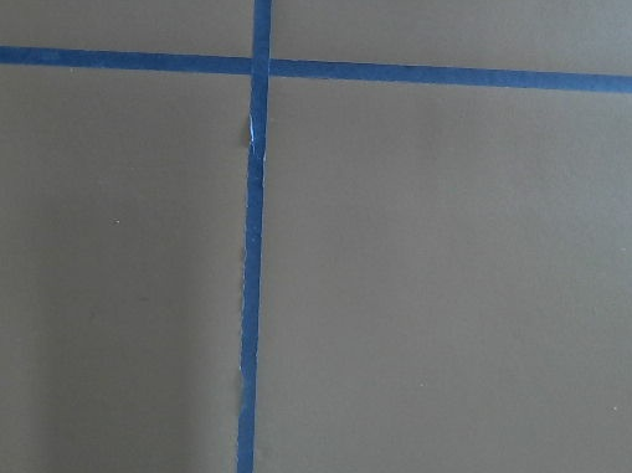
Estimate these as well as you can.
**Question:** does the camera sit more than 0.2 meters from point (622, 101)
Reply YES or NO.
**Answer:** YES

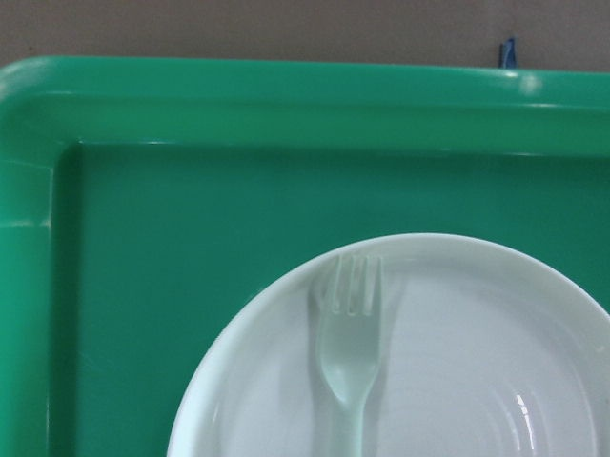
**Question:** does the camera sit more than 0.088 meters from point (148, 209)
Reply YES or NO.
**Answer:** YES

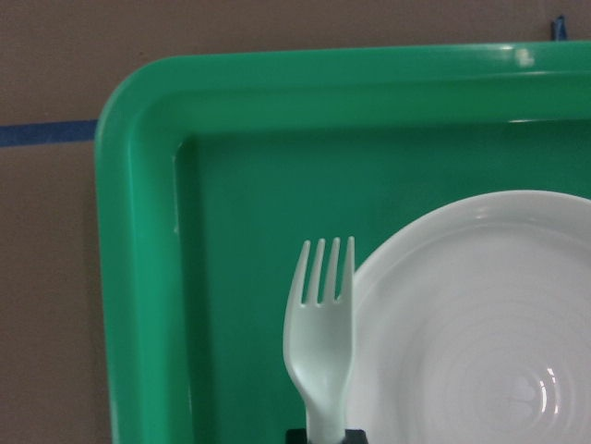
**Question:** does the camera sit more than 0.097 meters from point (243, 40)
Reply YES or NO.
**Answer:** YES

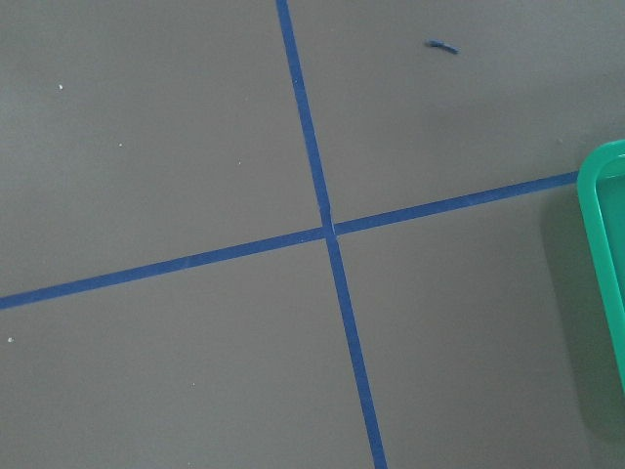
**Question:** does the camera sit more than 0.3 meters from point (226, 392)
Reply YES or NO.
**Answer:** YES

